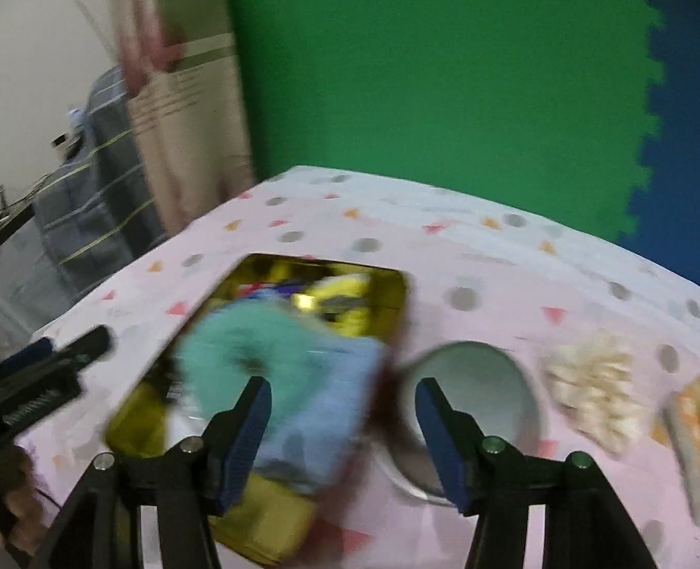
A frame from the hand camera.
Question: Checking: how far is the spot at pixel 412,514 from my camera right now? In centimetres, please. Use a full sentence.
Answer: Relative to the camera, the spot at pixel 412,514 sits at a depth of 16.0 cm.

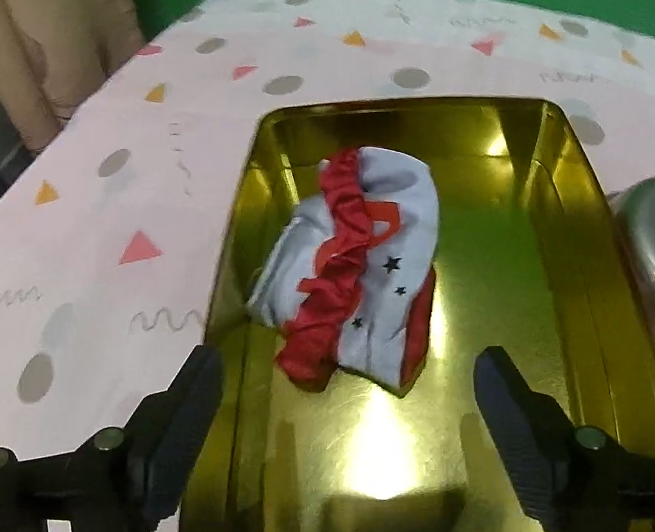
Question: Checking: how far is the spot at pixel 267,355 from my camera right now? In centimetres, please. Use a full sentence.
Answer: Relative to the camera, the spot at pixel 267,355 sits at a depth of 20.5 cm.

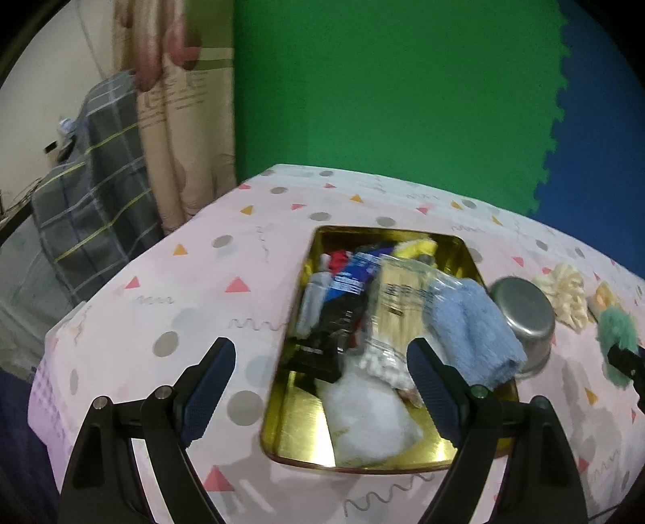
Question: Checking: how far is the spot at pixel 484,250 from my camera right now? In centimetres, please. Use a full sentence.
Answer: Relative to the camera, the spot at pixel 484,250 sits at a depth of 31.6 cm.

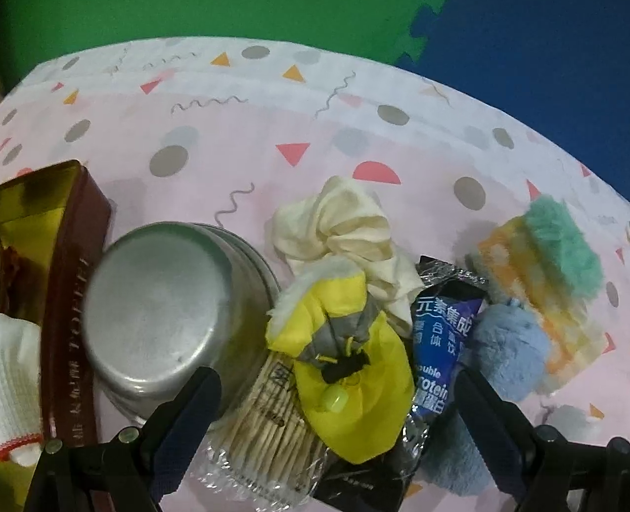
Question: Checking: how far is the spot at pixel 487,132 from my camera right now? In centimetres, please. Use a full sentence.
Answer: Relative to the camera, the spot at pixel 487,132 sits at a depth of 28.0 cm.

